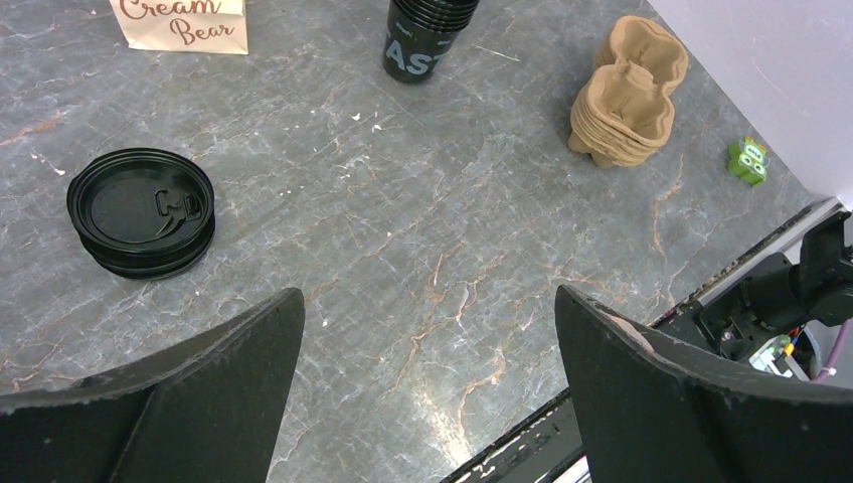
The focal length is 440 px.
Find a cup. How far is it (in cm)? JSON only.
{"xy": [428, 22], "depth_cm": 42.3}
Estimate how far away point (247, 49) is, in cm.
46.9
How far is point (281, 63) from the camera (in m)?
0.47
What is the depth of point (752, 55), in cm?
68.2
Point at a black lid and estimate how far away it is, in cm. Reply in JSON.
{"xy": [140, 193], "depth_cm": 33.1}
